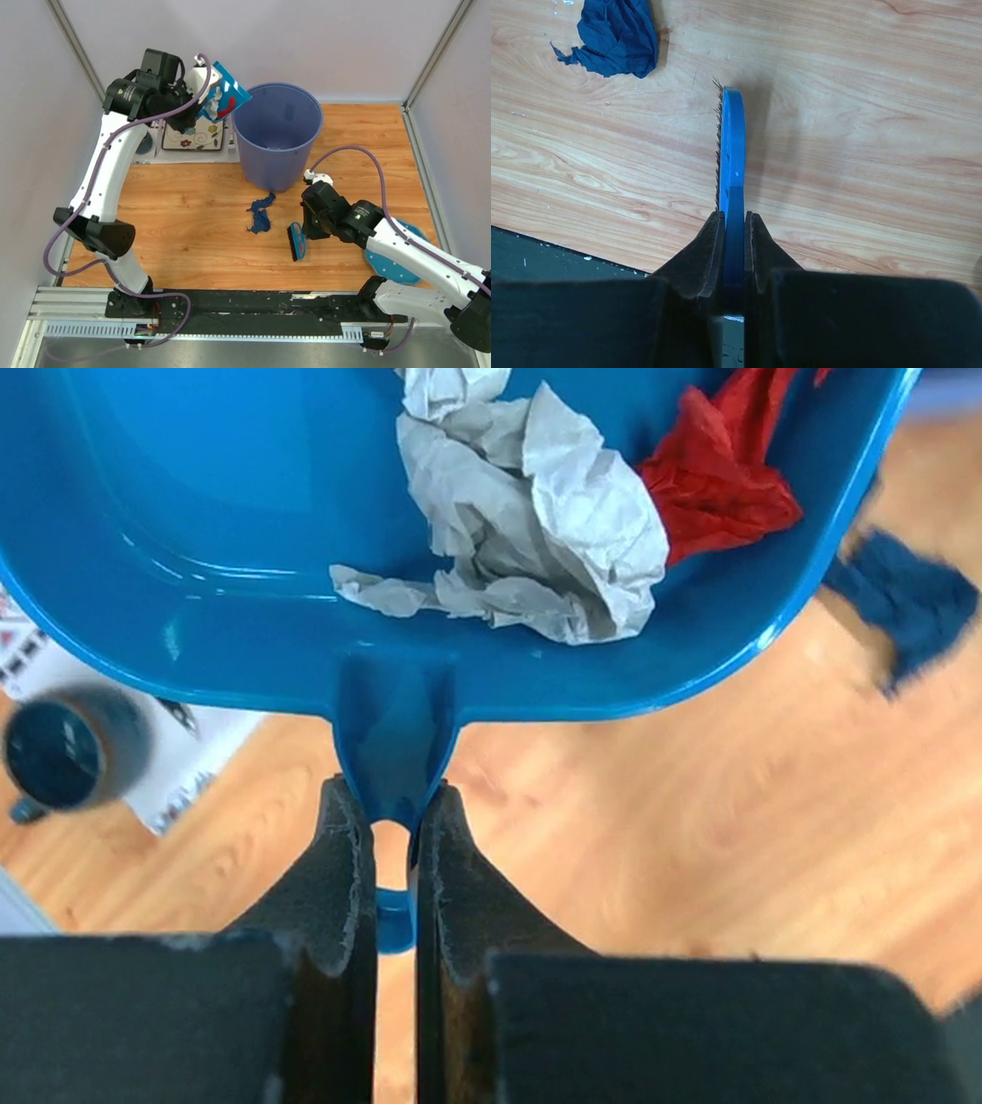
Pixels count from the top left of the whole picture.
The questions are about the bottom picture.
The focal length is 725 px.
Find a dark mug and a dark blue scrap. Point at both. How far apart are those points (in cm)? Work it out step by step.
Dark mug: pixel (63, 755), depth: about 48.1 cm
Dark blue scrap: pixel (905, 596), depth: about 38.3 cm
Gap in the image plane: about 50.6 cm
Depth gap = 48.1 - 38.3 = 9.8 cm
Distance = sqrt(gap in the image plane^2 + depth gap^2) = sqrt(50.6^2 + 9.8^2) = 51.5 cm
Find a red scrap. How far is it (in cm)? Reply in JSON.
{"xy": [731, 460], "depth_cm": 10.2}
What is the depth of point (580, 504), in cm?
11.0
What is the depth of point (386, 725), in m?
0.118
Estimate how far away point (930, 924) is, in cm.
42.2
